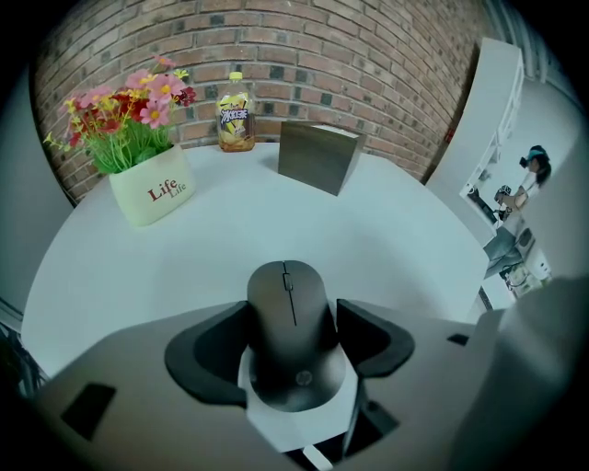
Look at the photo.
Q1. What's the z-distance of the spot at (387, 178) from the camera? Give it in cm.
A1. 35.5 centimeters

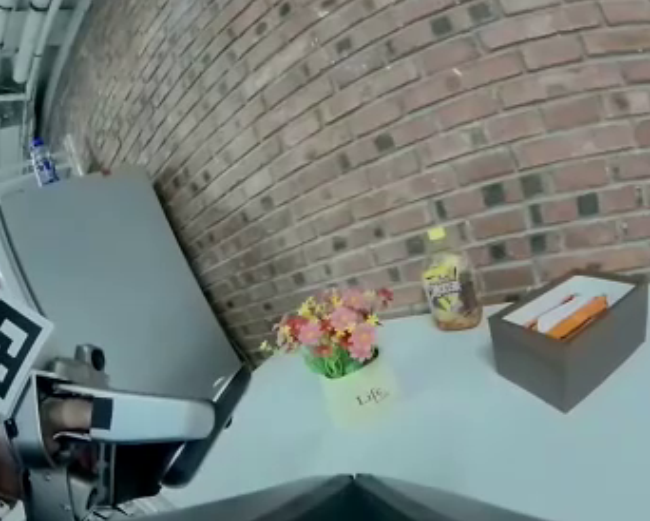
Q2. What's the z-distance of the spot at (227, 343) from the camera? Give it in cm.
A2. 104.1 centimeters

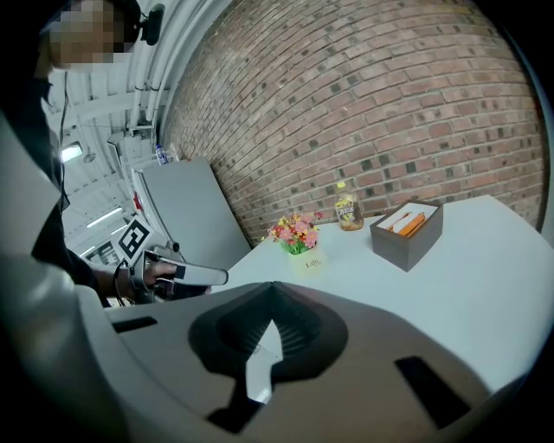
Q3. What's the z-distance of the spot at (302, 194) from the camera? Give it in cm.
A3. 70.3 centimeters

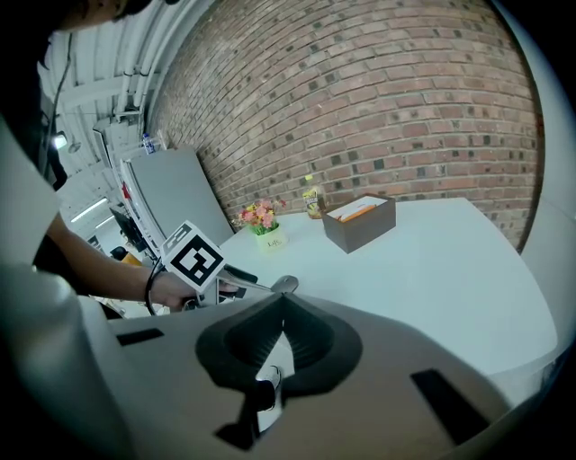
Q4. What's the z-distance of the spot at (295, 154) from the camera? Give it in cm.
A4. 64.0 centimeters

